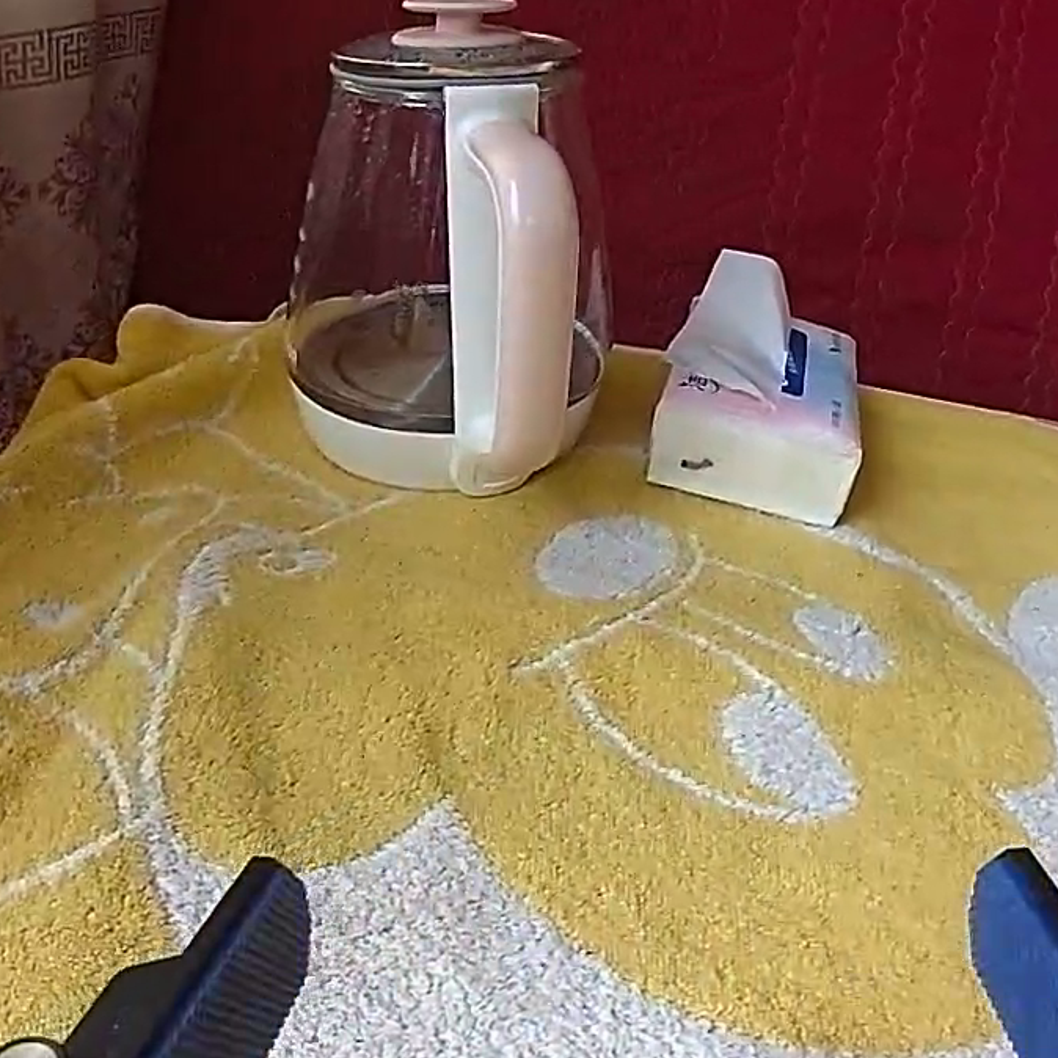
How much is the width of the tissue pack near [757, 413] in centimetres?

Around 9.0 cm.

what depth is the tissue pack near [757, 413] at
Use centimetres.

Around 41.5 cm.

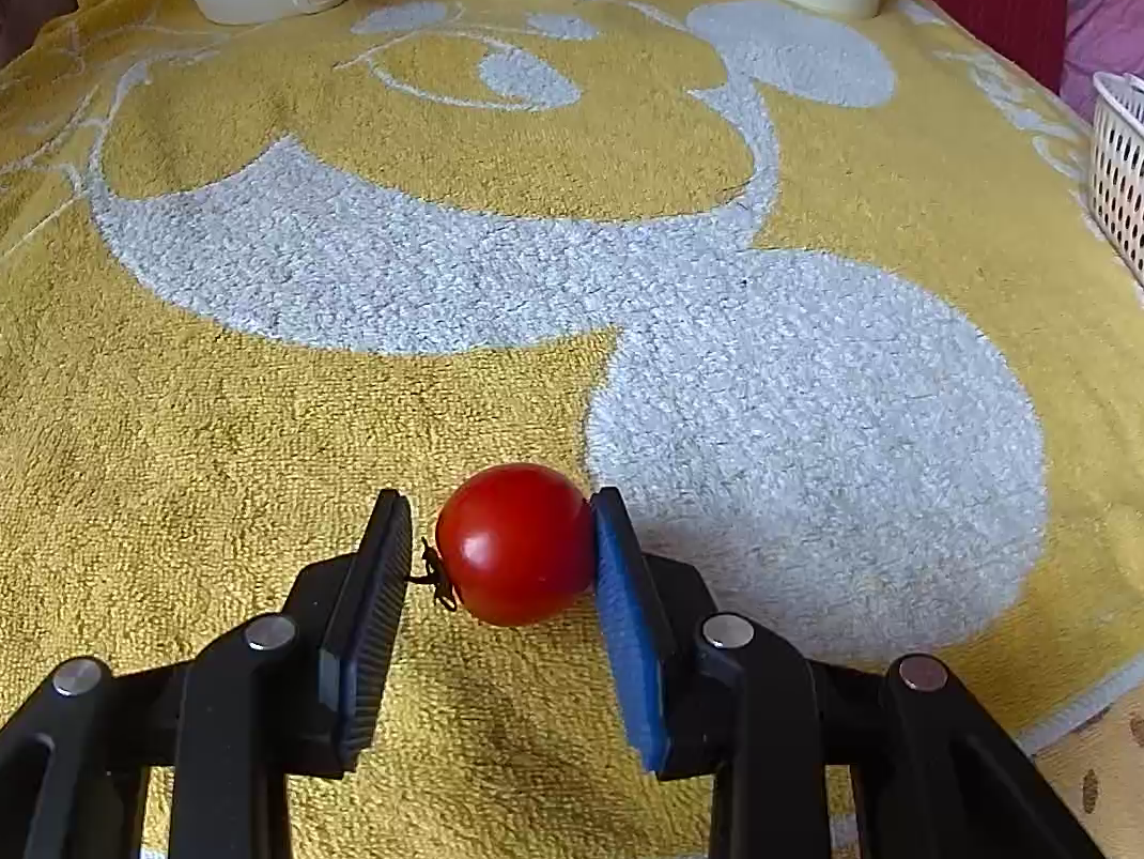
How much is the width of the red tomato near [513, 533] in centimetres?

Around 2.6 cm.

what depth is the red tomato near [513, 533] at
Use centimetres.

Around 10.4 cm.

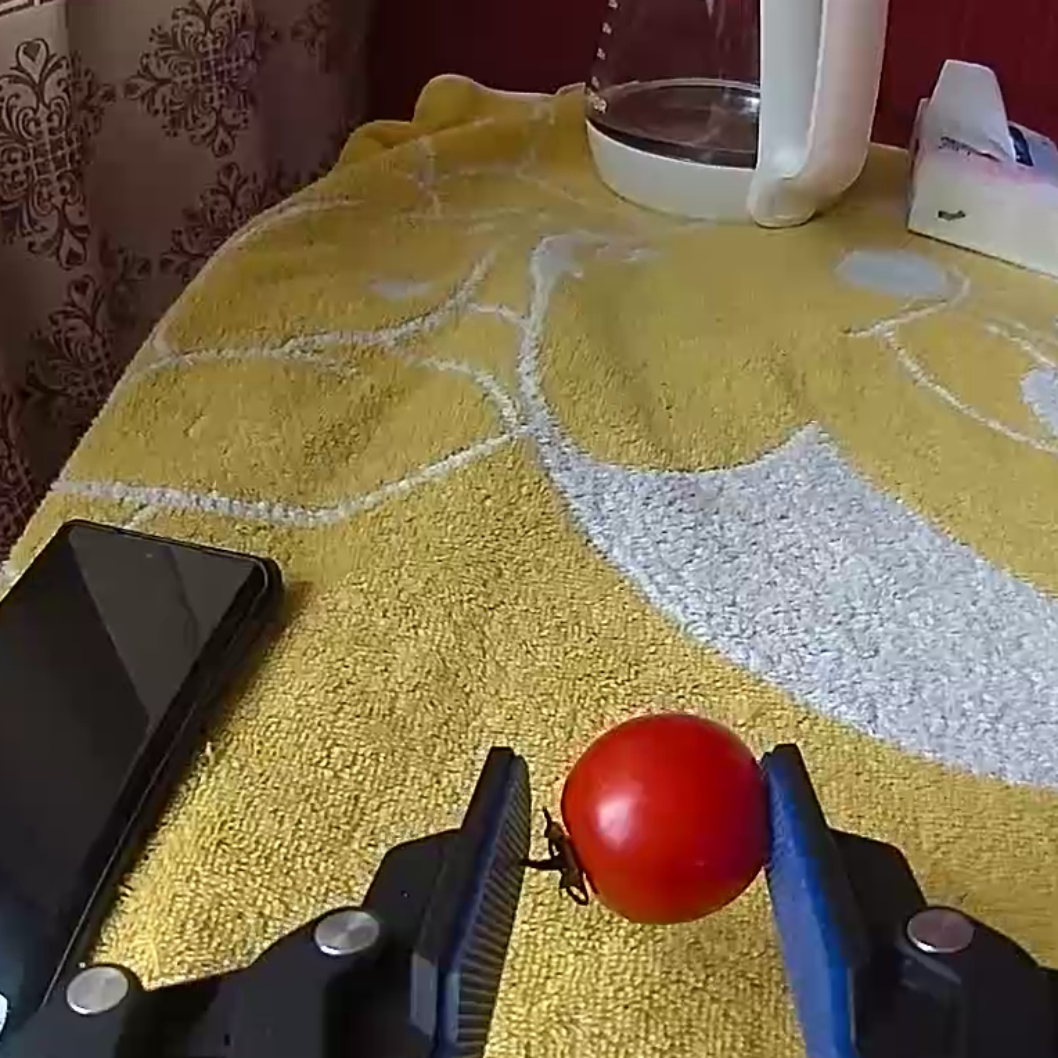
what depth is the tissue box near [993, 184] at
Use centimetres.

Around 38.1 cm.

